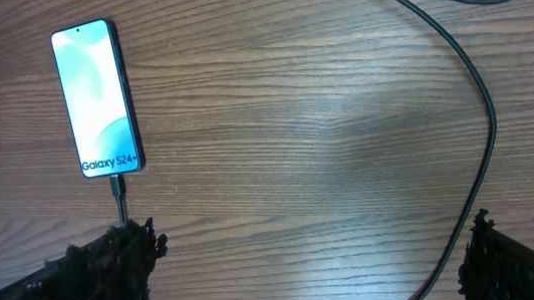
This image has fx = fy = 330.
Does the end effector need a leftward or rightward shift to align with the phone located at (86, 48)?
Left.
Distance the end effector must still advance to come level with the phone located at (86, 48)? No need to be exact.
Approx. 26 cm.
